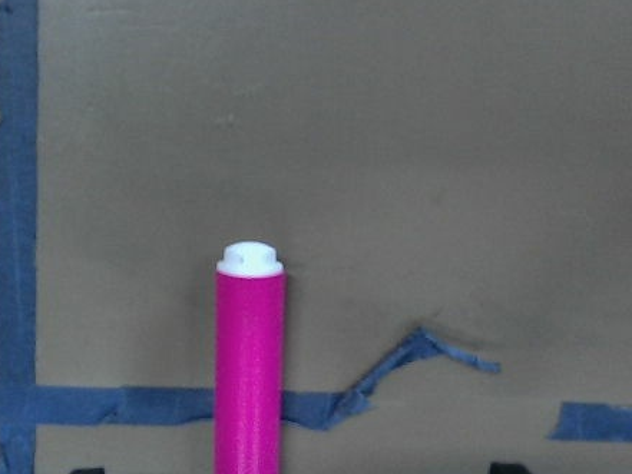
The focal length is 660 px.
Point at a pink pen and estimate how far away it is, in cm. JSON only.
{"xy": [250, 271], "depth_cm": 15.1}
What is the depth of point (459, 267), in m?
0.16
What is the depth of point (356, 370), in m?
0.17
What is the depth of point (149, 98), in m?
0.15
